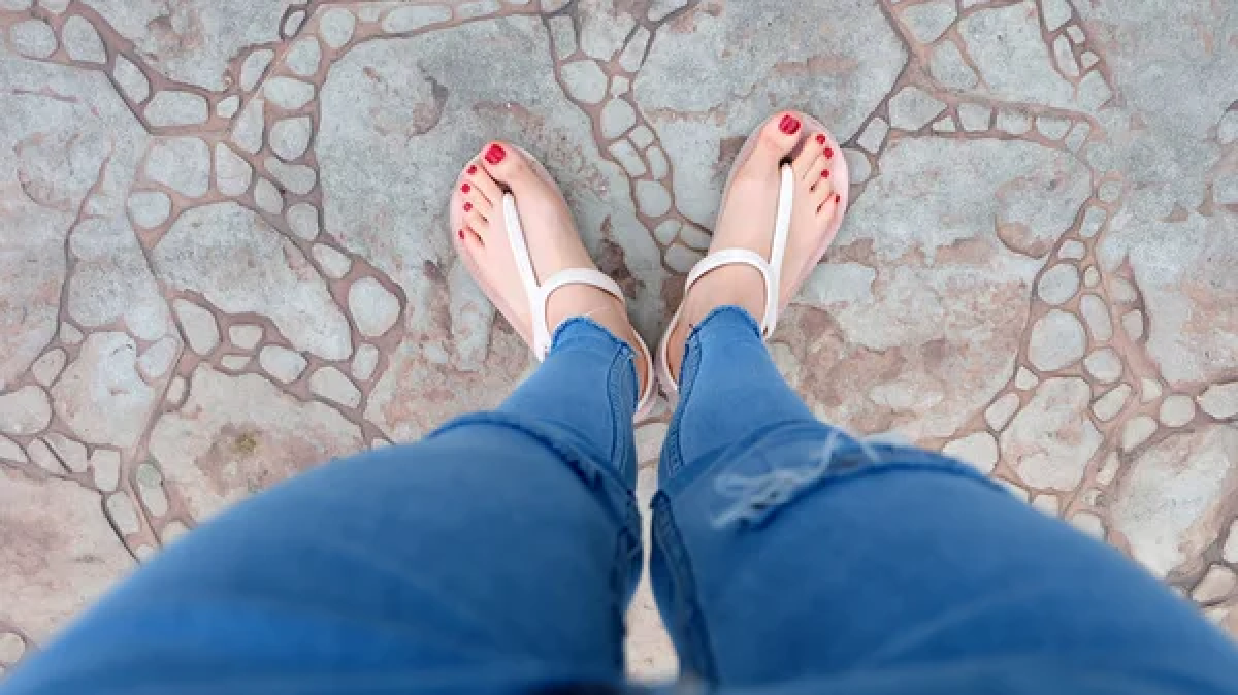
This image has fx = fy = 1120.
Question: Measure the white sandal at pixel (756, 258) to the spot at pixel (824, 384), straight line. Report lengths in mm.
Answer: 123 millimetres

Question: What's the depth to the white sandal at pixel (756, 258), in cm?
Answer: 87.9 centimetres

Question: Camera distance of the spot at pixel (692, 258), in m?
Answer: 0.909 metres

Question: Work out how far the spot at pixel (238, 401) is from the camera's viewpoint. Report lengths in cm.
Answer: 92.2 centimetres

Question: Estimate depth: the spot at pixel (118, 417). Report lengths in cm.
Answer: 92.3 centimetres

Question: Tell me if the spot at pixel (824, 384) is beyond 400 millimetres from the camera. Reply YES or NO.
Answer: YES

